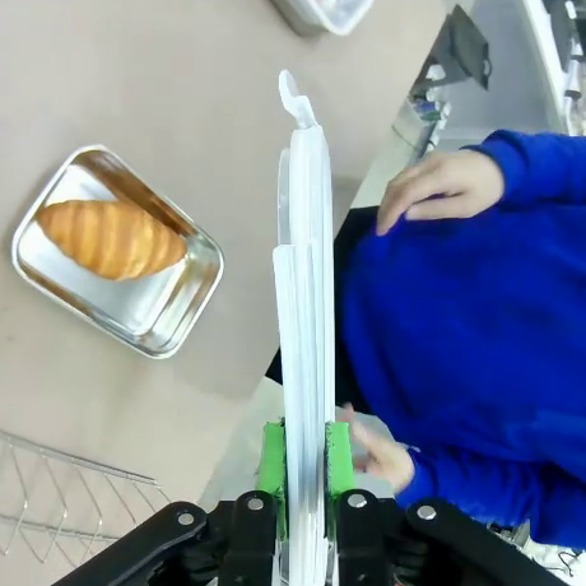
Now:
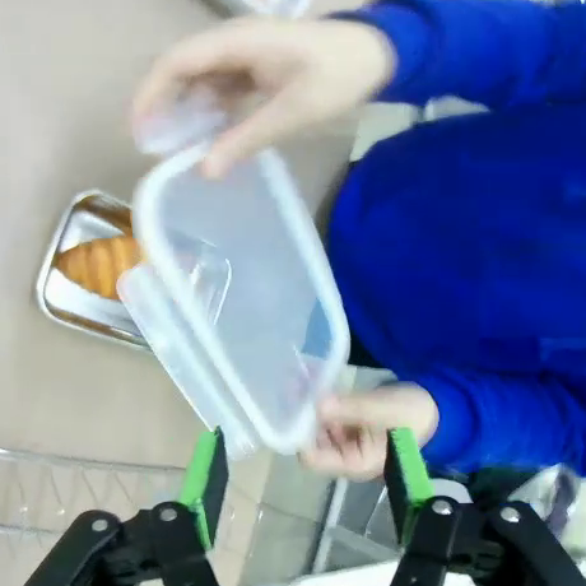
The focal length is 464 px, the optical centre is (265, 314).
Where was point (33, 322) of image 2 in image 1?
[0, 276]
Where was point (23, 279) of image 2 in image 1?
[0, 225]
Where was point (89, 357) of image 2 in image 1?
[48, 327]
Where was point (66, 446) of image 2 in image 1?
[1, 419]
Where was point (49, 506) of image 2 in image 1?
out of view
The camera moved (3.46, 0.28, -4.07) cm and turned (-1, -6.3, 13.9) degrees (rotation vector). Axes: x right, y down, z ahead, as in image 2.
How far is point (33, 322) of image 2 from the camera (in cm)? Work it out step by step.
Match in image 1: (0, 276)
Lens distortion: too large to triangulate
Depth by eye ≈ 41.5 cm
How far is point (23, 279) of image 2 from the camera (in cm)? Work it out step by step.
Match in image 1: (0, 225)
Lens distortion: too large to triangulate
Depth by eye ≈ 40.8 cm
